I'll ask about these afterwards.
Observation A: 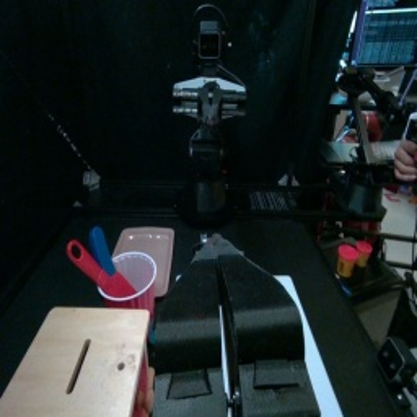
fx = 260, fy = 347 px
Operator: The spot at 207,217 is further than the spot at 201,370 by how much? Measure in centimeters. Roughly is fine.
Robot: Roughly 60 cm
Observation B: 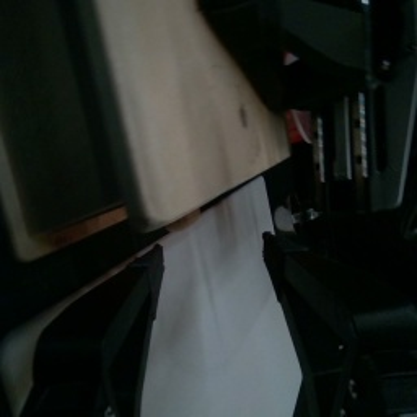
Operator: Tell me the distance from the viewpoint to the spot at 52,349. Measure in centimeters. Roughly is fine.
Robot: Roughly 6 cm
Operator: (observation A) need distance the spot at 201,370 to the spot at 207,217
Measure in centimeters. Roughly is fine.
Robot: Roughly 60 cm
